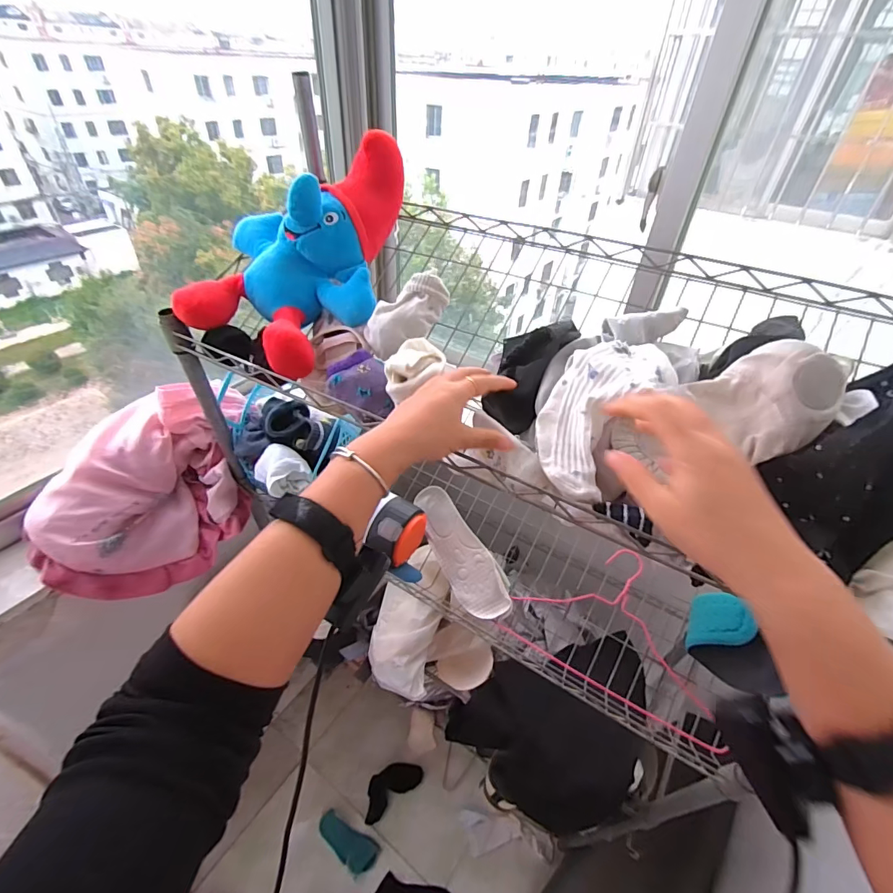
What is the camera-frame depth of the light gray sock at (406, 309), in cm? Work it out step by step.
Edges: (369, 347), (446, 287)
Real size parallel to the image plane ≈ 12.9 cm
Size in the image = sqrt((446 - 369)^2 + (347 - 287)^2) = 98 px
Focal length ≈ 440 px
Depth = focal length * real size / size in the image = 440 * 12.9 / 98 = 57.9 cm
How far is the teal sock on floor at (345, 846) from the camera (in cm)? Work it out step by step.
Edges: (323, 813), (372, 867)
Real size parallel to the image plane ≈ 19.4 cm
Size in the image = sqrt((372 - 323)^2 + (867 - 813)^2) = 73 px
Depth = focal length * real size / size in the image = 440 * 19.4 / 73 = 116.9 cm
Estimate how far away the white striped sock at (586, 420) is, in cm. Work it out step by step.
Edges: (653, 344), (554, 488)
Real size parallel to the image plane ≈ 16.5 cm
Size in the image = sqrt((653 - 554)^2 + (488 - 344)^2) = 175 px
Depth = focal length * real size / size in the image = 440 * 16.5 / 175 = 41.5 cm
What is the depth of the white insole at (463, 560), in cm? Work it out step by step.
Edges: (423, 488), (497, 619)
Real size parallel to the image plane ≈ 25.9 cm
Size in the image = sqrt((497 - 423)^2 + (619 - 488)^2) = 150 px
Depth = focal length * real size / size in the image = 440 * 25.9 / 150 = 76.0 cm
